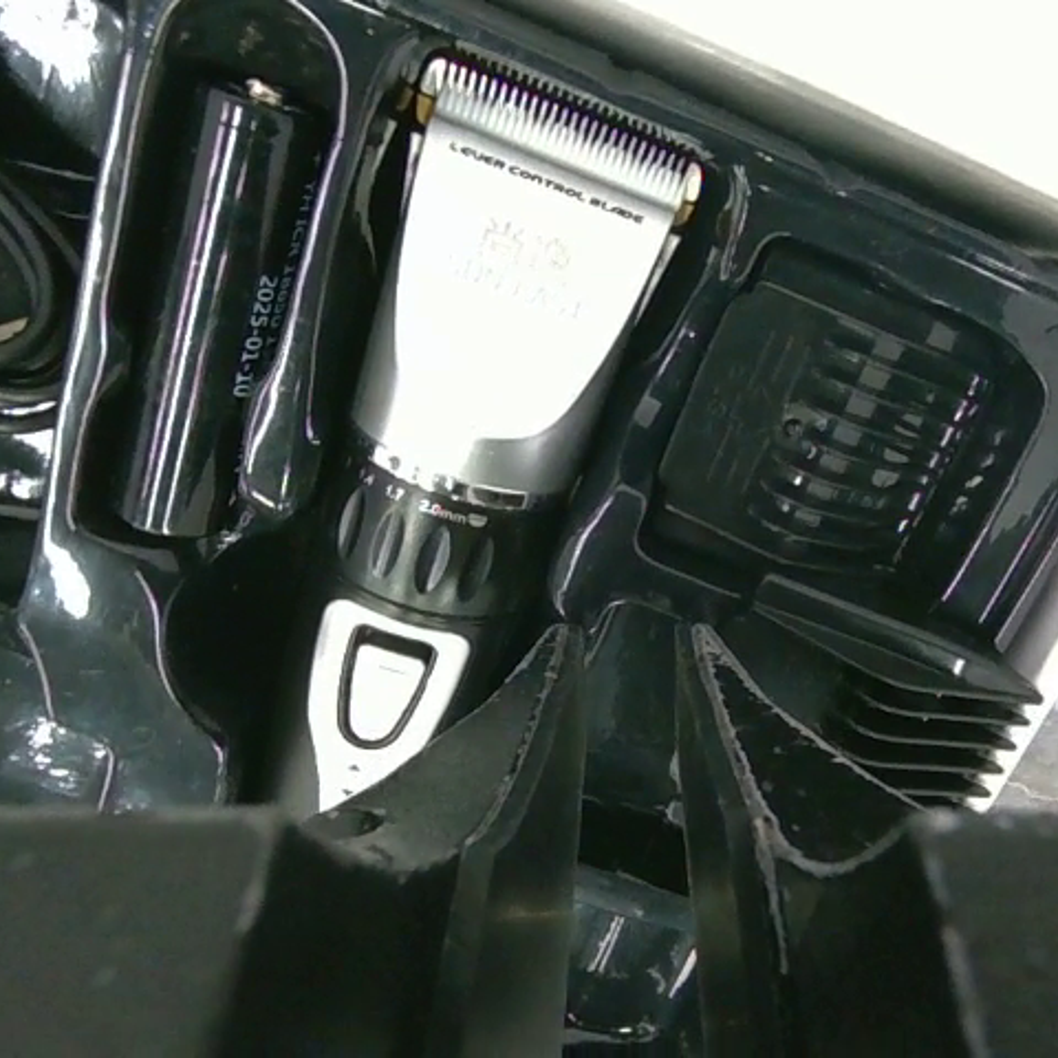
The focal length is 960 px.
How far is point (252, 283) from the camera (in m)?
0.13
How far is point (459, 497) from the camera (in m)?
0.15
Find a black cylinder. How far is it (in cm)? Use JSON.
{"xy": [219, 318], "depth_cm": 13.4}
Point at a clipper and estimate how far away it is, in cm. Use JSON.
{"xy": [549, 199], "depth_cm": 14.1}
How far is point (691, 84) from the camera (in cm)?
13.2
